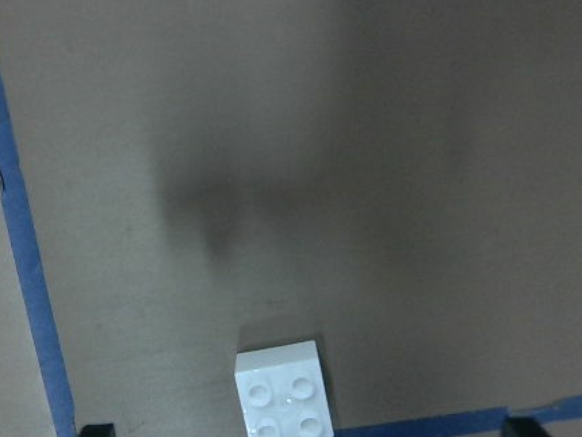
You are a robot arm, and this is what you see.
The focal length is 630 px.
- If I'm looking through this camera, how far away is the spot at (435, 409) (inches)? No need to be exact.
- 10in.
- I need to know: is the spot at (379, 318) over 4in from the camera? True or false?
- True.
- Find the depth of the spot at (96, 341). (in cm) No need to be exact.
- 25cm.
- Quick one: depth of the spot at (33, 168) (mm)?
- 234mm.
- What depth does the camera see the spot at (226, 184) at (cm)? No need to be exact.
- 24cm.
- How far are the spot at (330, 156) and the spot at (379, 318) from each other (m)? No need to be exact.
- 0.07m.
